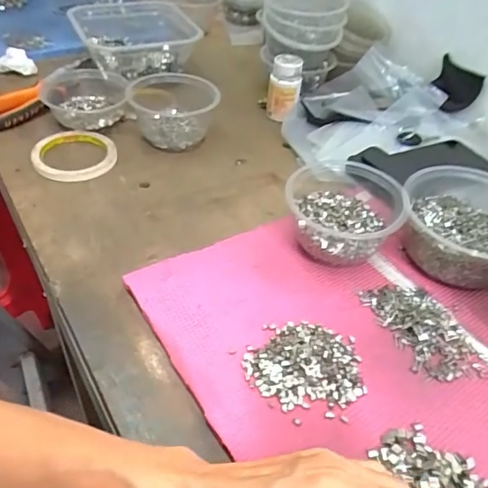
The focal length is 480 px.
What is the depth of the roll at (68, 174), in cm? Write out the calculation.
Opposite edges: (30, 159), (117, 154)
Actual span ≈ 10.7 cm
Span in pixels = √((117 - 30)² + (159 - 154)²) = 87 px
Distance = focal length × actual span / span in pixels = 480 × 10.7 / 87 = 59.0 cm
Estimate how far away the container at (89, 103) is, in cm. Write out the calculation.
Opposite edges: (39, 98), (125, 98)
Actual span ≈ 11.9 cm
Span in pixels = 125 - 39 = 86 px
Distance = focal length × actual span / span in pixels = 480 × 11.9 / 86 = 66.4 cm
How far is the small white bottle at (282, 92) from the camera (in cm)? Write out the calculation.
Opposite edges: (289, 54), (279, 122)
Actual span ≈ 9.7 cm
Span in pixels = √((289 - 279)² + (122 - 54)²) = 69 px
Distance = focal length × actual span / span in pixels = 480 × 9.7 / 69 = 67.5 cm
